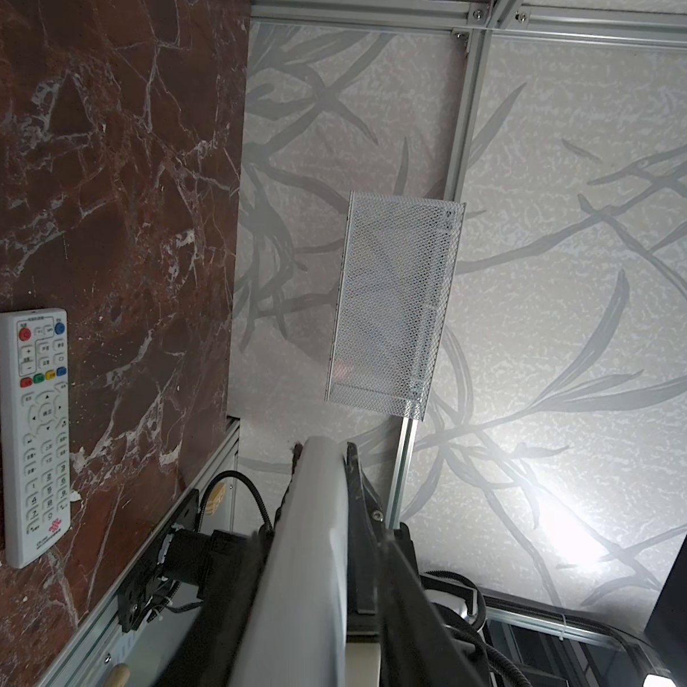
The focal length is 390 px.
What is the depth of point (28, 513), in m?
0.29
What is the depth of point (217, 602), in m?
0.07
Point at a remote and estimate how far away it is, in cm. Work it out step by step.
Pixel: (31, 330)
Edge pixels: (31, 310), (40, 554)
Size in the image = sqrt((40 - 31)**2 + (554 - 310)**2) = 244 px
True size ~ 18.2 cm
Distance from the camera = focal length * true size / size in the image = 390 * 18.2 / 244 = 29.1 cm
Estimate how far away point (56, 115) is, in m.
0.29
